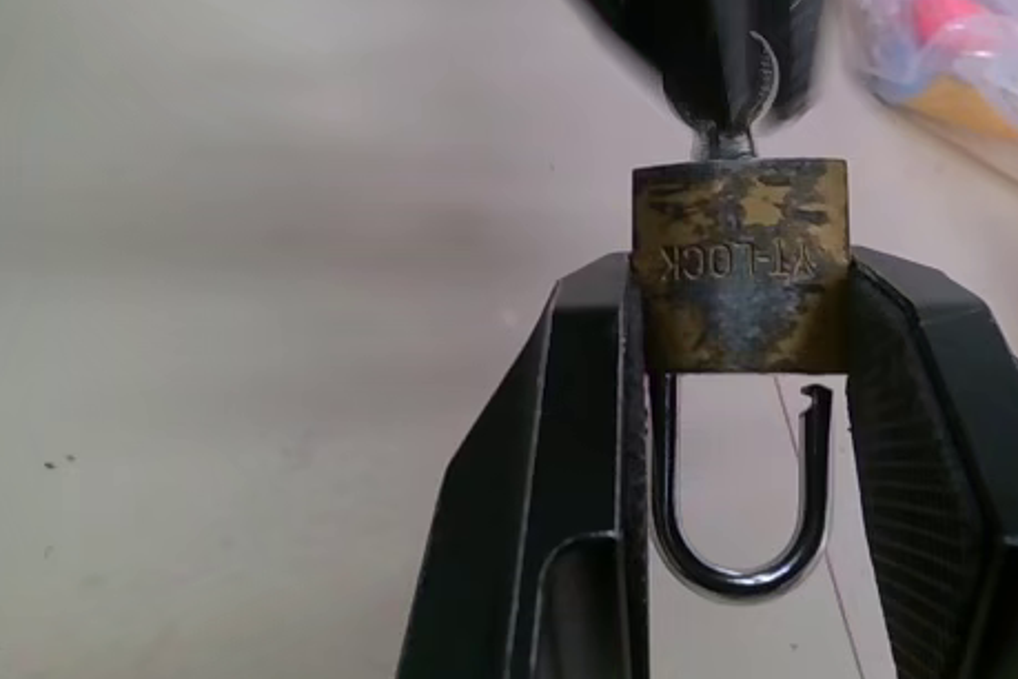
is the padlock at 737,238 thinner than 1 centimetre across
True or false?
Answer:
false
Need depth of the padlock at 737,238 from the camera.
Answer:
0.094 metres
